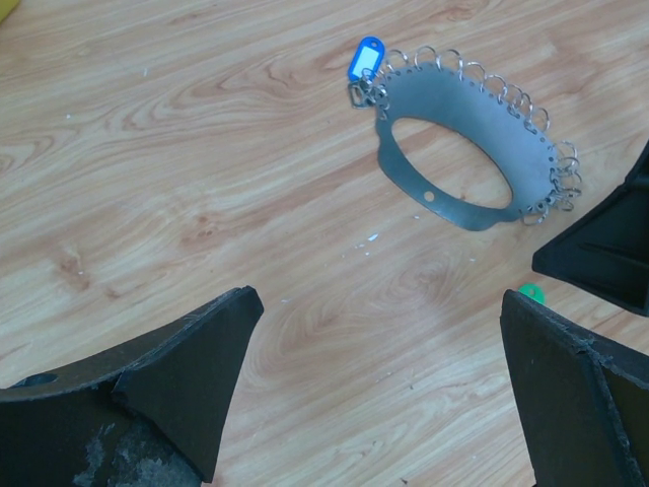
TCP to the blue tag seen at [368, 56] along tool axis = 11 in
